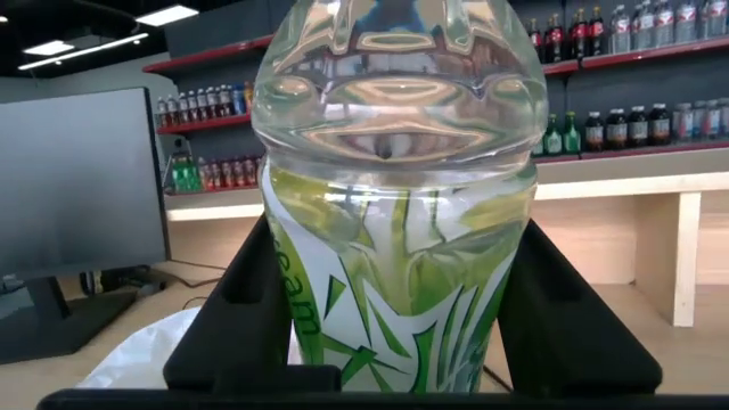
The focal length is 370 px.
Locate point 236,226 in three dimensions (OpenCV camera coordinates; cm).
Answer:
(-23.4, 4.1, 69.4)

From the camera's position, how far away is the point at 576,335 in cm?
7.1

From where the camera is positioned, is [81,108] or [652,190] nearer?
[652,190]

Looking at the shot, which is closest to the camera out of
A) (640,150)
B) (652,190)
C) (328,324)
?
(328,324)

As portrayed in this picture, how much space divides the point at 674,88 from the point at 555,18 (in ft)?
2.002

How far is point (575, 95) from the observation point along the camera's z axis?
5.847 ft

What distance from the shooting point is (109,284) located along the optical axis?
766 mm

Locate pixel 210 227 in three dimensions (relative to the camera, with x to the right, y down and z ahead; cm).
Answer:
(-28.9, 4.4, 70.8)

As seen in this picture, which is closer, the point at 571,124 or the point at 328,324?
the point at 328,324

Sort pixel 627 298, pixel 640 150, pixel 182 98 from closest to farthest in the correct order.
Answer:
pixel 627 298, pixel 640 150, pixel 182 98

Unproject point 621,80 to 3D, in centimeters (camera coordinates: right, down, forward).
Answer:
(116.7, -56.1, 170.3)

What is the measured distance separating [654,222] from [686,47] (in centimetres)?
147.5

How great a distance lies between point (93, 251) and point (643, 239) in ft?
2.644

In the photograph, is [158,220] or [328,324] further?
[158,220]

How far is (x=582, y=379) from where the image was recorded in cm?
6.3

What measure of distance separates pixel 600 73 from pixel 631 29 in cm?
22.4

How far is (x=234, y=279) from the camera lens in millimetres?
86

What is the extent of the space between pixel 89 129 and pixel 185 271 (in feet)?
1.013

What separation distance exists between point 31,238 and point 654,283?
0.923 meters

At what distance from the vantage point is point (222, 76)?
1.978m

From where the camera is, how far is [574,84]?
176.4 cm

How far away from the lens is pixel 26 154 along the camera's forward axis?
2.043 ft

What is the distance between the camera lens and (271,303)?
81mm
